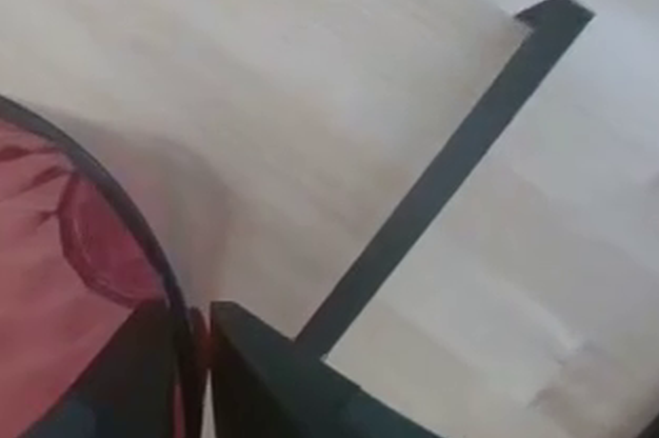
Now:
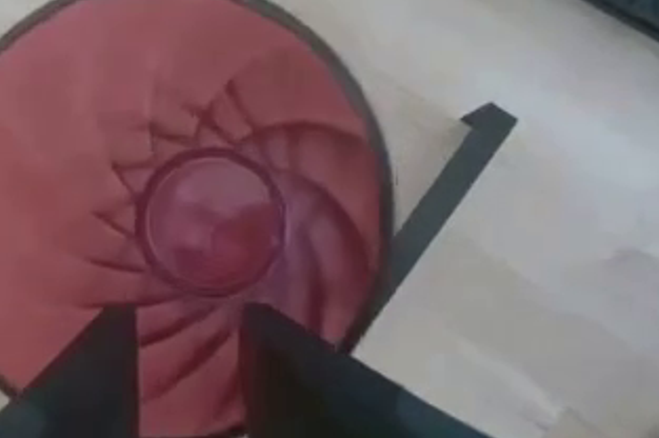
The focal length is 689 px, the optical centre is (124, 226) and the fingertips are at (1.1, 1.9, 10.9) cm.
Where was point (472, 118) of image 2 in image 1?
[534, 14]
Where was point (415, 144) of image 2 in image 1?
[462, 49]
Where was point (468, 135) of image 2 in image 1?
[528, 37]
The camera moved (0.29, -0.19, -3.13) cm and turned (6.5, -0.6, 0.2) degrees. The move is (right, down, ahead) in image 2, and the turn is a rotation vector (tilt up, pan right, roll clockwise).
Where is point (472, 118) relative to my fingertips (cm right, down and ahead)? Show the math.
Same point in image 1: (534, 14)
Lens distortion: small
With the camera's turn undone = (534, 14) rotated by (-6.5, 0.6, -0.2) degrees = (532, 95)
Shift in x = 532 - 472 = 60 px
Pixels from centre = 532 - 124 = 408 px
Depth = (focal length × move right - pixels from centre × move ahead) / shift = (689 × 0.29 - 408 × (-3.13)) / 60 = (199.81 - (-1277.04)) / 60 = 1476.85 / 60 = 24.6 cm
Right of the camera = (x - centre x) × depth / focal length = (472 - 124) × 24.6 / 689 = 12.4 cm
Down from the camera = (y - centre y) × depth / focal length = (118 - 226) × 24.6 / 689 = -3.9 cm
From the fingertips = (right, down, depth) - fingertips = (12.4, -3.9, 24.6) - (1.1, 1.9, 10.9) = (11.3, -5.8, 13.7) cm
If I closed now, would that point be between the fingertips? no
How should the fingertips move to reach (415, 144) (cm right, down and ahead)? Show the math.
Same point in image 1: (462, 49)
Lens distortion: small
With the camera's turn undone = (462, 49) rotated by (-6.5, 0.6, -0.2) degrees = (463, 128)
Shift in x = 463 - 415 = 48 px
Pixels from centre = 463 - 124 = 339 px
Depth = (focal length × move right - pixels from centre × move ahead) / shift = (689 × 0.29 - 339 × (-3.13)) / 48 = (199.81 - (-1061.07)) / 48 = 1260.88 / 48 = 26.3 cm
Right of the camera ≈ 11.2 cm
Down from the camera ≈ -3.2 cm
From the fingertips = (right, down, depth) - fingertips = (11.2, -3.2, 26.3) - (1.1, 1.9, 10.9) = (10.1, -5.1, 15.4) cm
If I closed now, would that point be between the fingertips? no
